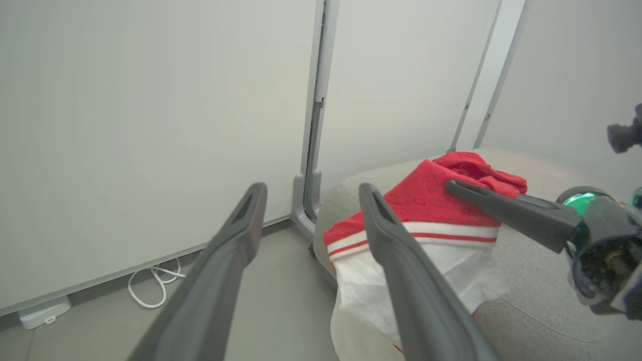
In the actual world, pixel 53,19 is how far from pixel 139,118? A rough figure will do. -> ~20 centimetres
Tell me whether pixel 139,118 is closer to the camera than pixel 413,157. (Y/N) -> Y
What depth does the camera see pixel 334,92 at? A rough figure will do. -> ~80 centimetres
What's the straight distance from pixel 195,282 over to pixel 462,53? A rough figure will do. -> ~141 centimetres
How far is pixel 570,133 from me, looking through this camera? A rough figure will do. -> ~102 centimetres
